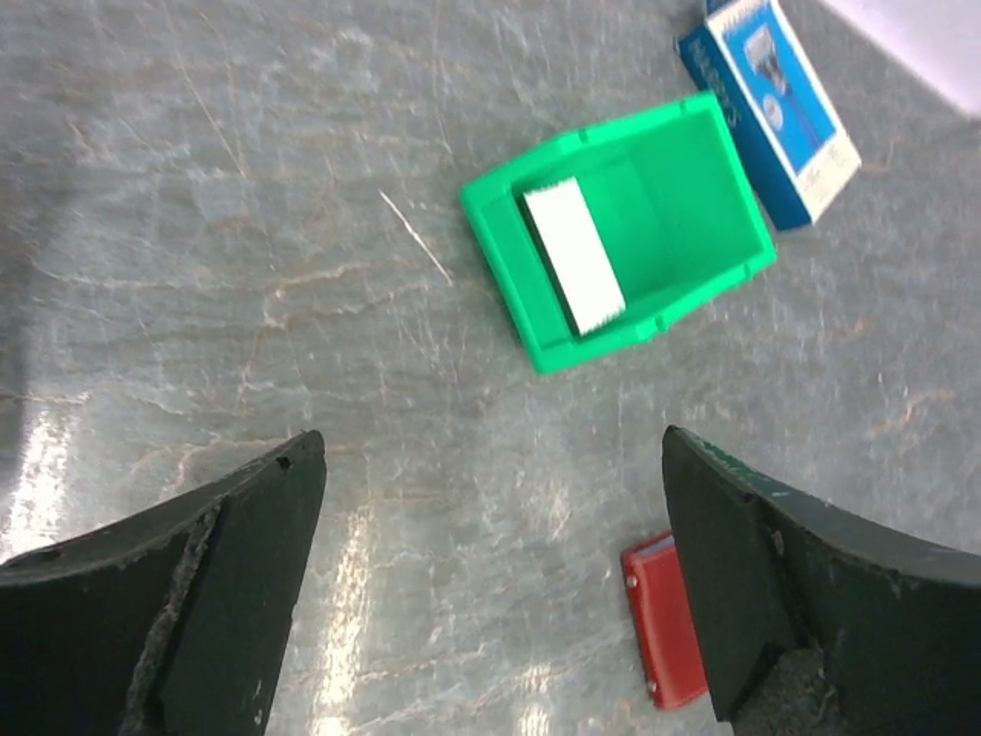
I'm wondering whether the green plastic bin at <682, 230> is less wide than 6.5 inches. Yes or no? yes
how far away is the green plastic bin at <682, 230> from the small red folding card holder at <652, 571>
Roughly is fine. ~10 inches
